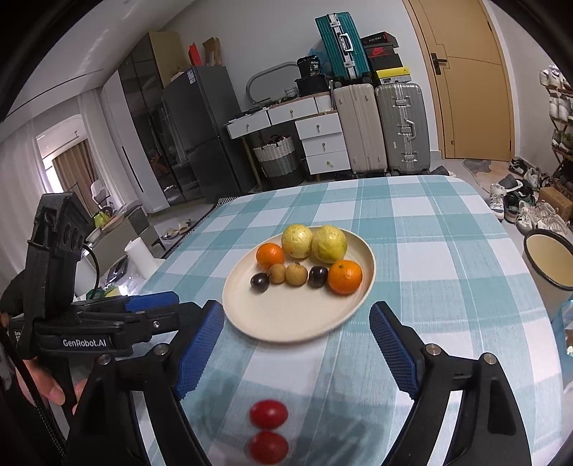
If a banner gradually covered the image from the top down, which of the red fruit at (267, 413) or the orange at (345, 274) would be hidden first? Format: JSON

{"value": "the orange"}

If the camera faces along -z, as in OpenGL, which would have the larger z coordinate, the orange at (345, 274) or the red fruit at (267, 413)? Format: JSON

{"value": "the red fruit"}

